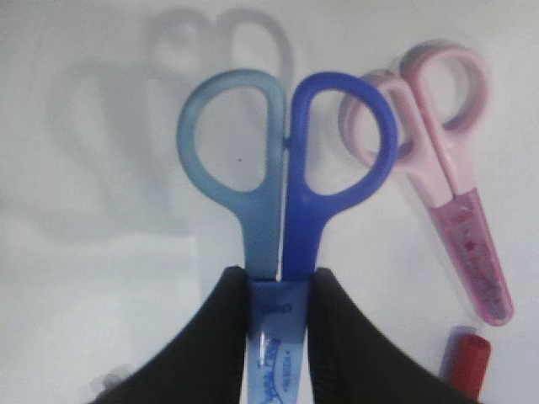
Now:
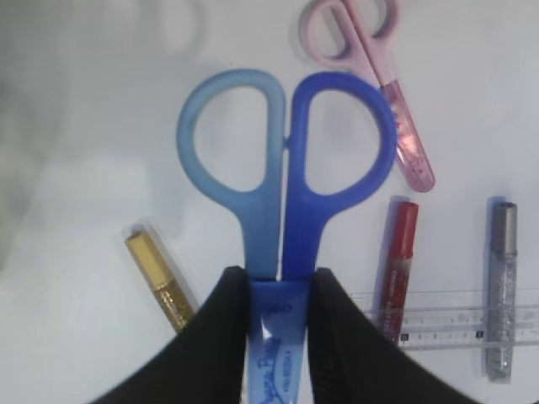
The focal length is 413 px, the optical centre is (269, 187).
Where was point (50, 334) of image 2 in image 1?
out of view
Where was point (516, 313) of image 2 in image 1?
out of view
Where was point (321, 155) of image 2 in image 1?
[362, 280]
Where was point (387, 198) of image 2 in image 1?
[447, 327]
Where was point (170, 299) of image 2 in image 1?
out of view
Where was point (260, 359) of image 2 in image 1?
moved
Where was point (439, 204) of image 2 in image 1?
[514, 335]
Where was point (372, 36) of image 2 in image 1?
[445, 126]
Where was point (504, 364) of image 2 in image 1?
out of view
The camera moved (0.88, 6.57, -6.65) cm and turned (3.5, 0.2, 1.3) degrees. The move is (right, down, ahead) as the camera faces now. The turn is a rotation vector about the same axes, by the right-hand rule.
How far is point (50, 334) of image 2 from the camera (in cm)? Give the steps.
Same point in image 1: out of view, so can't triangulate
Estimated depth ≈ 23.7 cm
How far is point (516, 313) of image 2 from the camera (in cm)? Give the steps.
Same point in image 1: out of view, so can't triangulate
Estimated depth ≈ 27.9 cm
